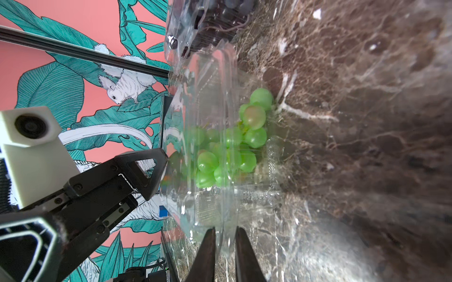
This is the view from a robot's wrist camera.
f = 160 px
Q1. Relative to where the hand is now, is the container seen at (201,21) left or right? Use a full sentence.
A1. To reach the container seen at (201,21), the hand has to go left.

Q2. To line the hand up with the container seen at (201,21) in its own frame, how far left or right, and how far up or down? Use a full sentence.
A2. To line the gripper up with the container seen at (201,21) in its own frame, it should move 24 millimetres to the left and 120 millimetres up.

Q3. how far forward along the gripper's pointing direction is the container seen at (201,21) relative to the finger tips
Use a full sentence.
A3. Moving straight along its axis, the tool tip reaches the level of the container seen at (201,21) after 128 millimetres.

